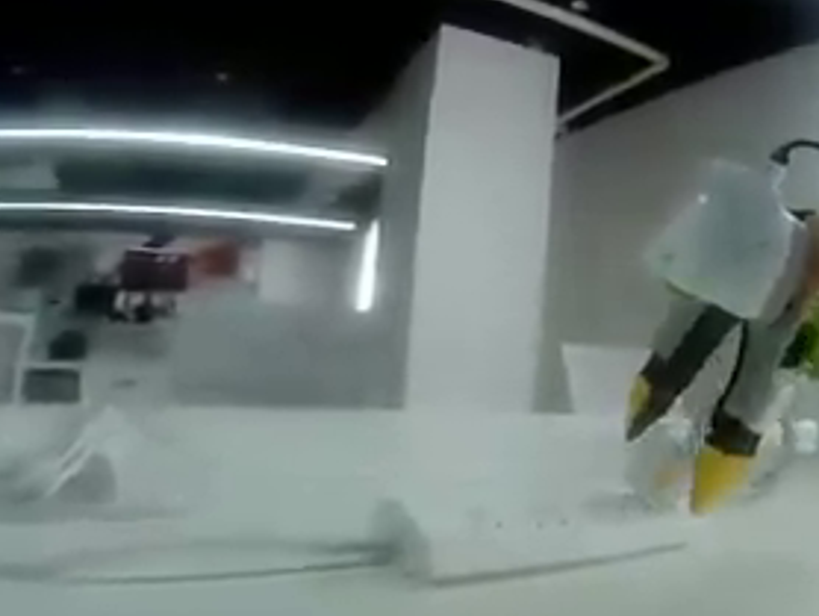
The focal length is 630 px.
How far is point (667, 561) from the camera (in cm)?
36.3
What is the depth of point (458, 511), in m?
0.35
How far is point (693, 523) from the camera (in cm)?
44.6
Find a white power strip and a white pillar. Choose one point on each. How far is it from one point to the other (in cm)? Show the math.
White power strip: at (443, 540), depth: about 31.7 cm
White pillar: at (466, 119), depth: about 292.6 cm
Difference in the image plane: about 142.5 cm
Depth difference = 292.6 - 31.7 = 260.9 cm
Total distance = sqrt(difference in the image plane^2 + depth difference^2) = sqrt(142.5^2 + 260.9^2) = 297.3 cm
